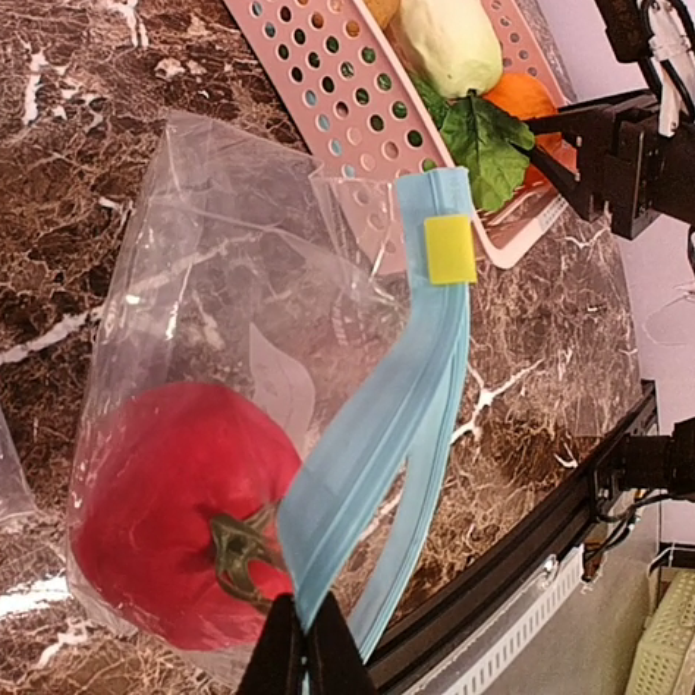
Measured from the fingertips, the red tomato seen at <175, 534> is 4 cm away.
